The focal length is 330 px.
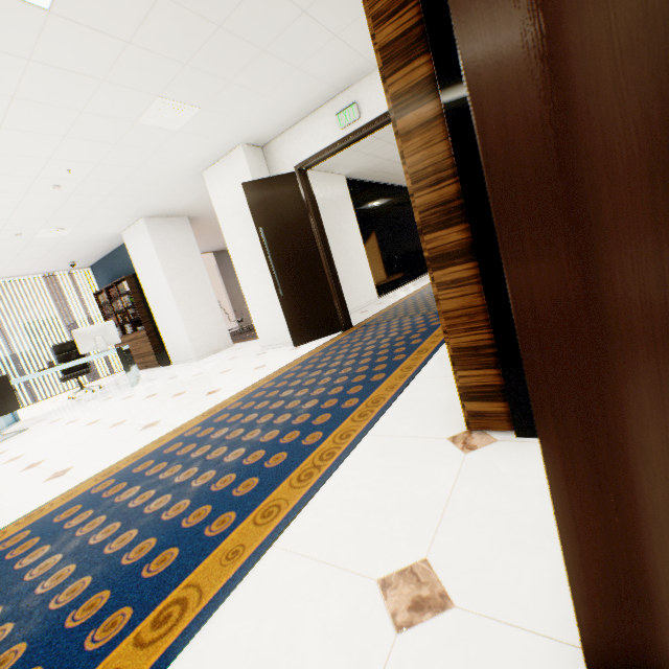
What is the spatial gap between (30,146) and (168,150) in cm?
139

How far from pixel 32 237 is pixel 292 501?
7.20 meters

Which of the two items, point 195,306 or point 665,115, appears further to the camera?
point 195,306

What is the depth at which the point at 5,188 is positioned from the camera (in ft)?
13.3

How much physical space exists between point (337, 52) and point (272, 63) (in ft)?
2.24

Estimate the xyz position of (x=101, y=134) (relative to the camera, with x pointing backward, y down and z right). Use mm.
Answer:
(-3582, -2144, -2491)

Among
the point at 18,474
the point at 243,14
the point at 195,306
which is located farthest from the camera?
the point at 195,306

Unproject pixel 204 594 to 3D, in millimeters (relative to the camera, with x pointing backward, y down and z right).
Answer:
(-1084, 842, -422)

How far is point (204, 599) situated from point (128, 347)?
661 centimetres

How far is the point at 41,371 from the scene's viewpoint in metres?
5.52

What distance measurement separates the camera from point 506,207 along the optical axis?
0.49 meters

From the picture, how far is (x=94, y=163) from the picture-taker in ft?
13.5

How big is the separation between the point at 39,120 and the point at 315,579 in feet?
14.3

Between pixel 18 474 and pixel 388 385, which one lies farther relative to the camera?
pixel 18 474

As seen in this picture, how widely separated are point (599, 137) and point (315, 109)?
485 centimetres

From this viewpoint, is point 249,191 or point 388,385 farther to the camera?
point 249,191

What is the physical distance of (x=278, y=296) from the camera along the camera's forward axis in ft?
16.2

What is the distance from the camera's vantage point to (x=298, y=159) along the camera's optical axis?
15.7 ft

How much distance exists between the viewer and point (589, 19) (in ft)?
1.27

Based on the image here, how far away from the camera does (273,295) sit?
17.4ft

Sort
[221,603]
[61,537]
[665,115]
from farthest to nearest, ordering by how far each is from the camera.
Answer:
[61,537]
[221,603]
[665,115]

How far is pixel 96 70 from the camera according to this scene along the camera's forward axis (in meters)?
2.74

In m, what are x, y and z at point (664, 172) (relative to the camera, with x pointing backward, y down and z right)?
(-0.39, -0.19, 0.39)
